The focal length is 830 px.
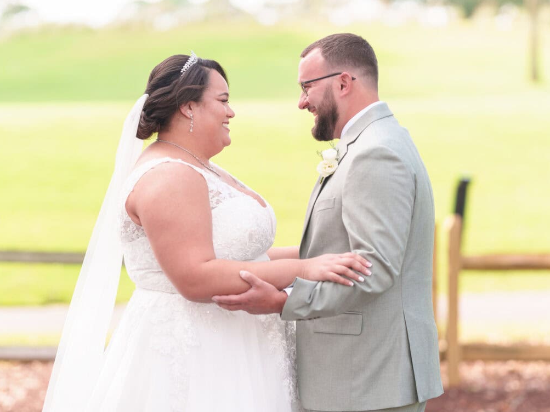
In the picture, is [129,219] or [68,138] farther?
[68,138]

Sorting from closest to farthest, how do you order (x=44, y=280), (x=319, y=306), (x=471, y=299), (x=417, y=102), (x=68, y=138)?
(x=319, y=306), (x=471, y=299), (x=44, y=280), (x=68, y=138), (x=417, y=102)

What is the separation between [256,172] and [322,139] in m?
20.1

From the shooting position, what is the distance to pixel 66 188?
74.6 ft

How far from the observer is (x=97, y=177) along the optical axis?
23.7 m

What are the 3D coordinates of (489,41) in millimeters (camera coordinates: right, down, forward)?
(11823, -9028, 45843)

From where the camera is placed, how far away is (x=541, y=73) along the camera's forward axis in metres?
39.9

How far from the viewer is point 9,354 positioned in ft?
24.9

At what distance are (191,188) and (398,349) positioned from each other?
1075 millimetres

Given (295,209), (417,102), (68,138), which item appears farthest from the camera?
(417,102)

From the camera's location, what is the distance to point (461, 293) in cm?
1424

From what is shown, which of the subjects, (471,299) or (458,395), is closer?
(458,395)

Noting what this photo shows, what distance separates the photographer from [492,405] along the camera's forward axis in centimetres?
717

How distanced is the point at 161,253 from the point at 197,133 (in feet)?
2.04

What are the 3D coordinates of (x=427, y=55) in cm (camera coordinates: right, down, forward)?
(788, -780, 4310)

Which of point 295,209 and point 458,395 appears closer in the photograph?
point 458,395

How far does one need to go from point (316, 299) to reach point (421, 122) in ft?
85.7

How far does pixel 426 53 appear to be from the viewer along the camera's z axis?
43.4 meters

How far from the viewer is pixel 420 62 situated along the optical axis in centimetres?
4181

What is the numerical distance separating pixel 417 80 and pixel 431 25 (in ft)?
40.4

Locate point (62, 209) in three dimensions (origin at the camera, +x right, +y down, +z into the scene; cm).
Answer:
(-528, 9, 2075)

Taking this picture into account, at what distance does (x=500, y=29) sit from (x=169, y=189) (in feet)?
158

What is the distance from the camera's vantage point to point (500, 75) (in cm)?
3960
